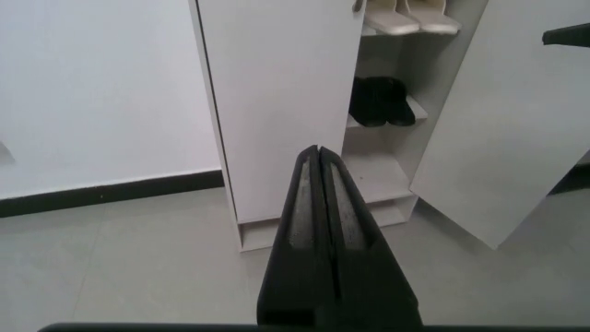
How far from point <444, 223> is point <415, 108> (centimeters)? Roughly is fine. 48 cm.
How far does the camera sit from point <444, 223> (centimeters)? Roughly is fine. 108 cm.
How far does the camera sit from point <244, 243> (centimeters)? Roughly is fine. 95 cm.
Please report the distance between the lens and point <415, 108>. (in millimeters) 845 mm.
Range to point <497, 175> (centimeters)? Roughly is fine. 72 cm.
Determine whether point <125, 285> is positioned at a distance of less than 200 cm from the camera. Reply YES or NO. YES.
